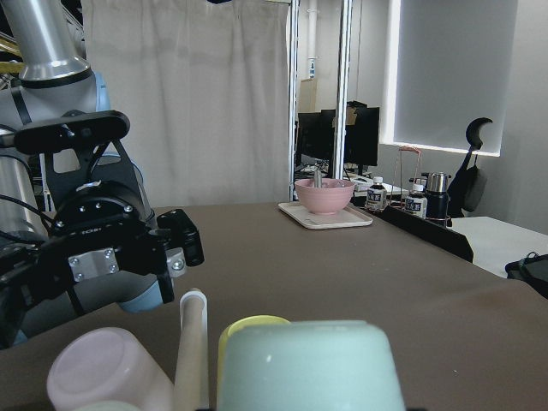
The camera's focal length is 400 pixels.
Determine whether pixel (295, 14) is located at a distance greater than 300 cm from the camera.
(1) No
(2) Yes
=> 1
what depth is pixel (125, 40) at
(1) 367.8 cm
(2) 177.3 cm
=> 2
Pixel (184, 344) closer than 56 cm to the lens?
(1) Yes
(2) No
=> 1
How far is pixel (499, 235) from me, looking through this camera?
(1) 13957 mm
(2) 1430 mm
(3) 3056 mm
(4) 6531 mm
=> 2
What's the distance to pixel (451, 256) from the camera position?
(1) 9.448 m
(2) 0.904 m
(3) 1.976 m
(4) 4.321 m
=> 2
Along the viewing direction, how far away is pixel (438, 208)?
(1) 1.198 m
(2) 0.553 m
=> 1
